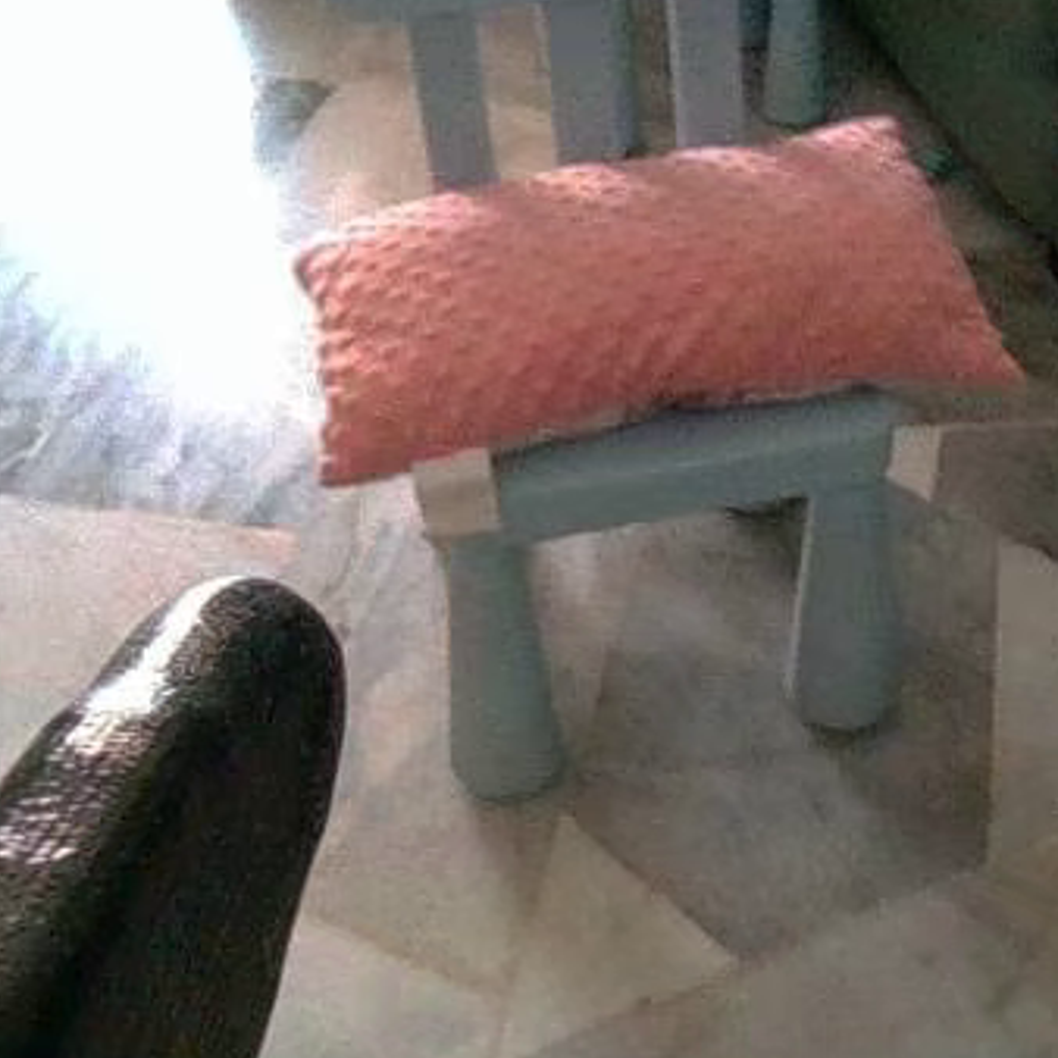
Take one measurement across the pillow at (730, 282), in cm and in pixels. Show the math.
Physical size ≈ 39.8 cm
Opposite edges: (319, 345), (953, 249)
Size in pixels = √((953 - 319)² + (345 - 249)²) = 641 px
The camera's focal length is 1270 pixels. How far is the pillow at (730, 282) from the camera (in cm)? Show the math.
Depth = focal length · physical size / size in pixels = 1270 · 39.8 / 641 = 78.9 cm
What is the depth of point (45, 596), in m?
1.111
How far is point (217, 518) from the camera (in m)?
1.173
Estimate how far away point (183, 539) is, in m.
1.154
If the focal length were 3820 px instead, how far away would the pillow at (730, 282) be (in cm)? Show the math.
Depth = focal length · physical size / size in pixels = 3820 · 39.8 / 641 = 237.2 cm
